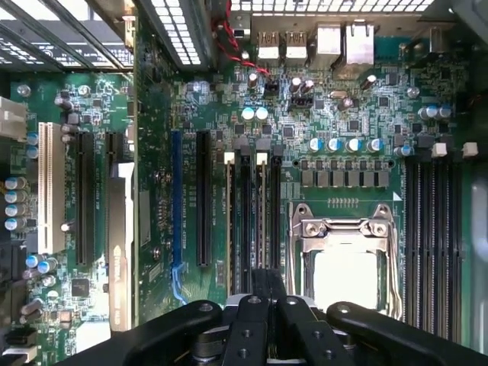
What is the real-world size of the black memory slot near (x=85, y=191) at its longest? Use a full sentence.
From one end to the other, the black memory slot near (x=85, y=191) is roughly 8.8 cm.

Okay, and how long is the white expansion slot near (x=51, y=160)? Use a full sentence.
Measured end to end, the white expansion slot near (x=51, y=160) is approximately 8.4 cm.

